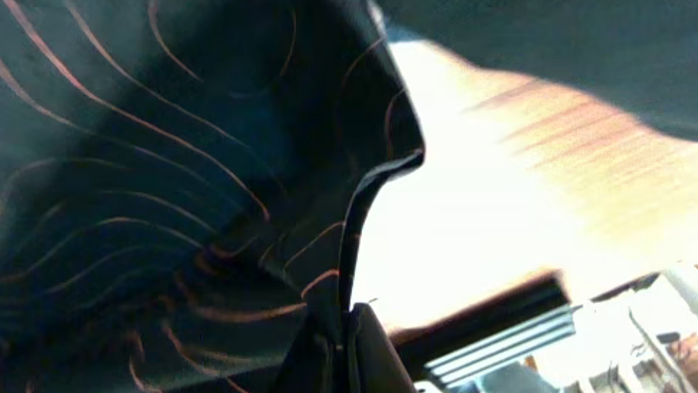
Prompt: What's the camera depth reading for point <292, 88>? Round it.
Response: 16 cm.

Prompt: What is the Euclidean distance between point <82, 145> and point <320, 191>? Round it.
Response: 9 cm.

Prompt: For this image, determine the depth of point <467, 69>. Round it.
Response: 17 cm.

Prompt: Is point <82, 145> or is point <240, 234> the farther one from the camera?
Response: Point <240, 234>.

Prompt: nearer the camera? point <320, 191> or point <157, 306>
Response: Point <320, 191>.

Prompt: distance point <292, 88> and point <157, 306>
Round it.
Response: 12 cm.

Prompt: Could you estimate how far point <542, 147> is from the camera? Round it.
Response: 21 cm.

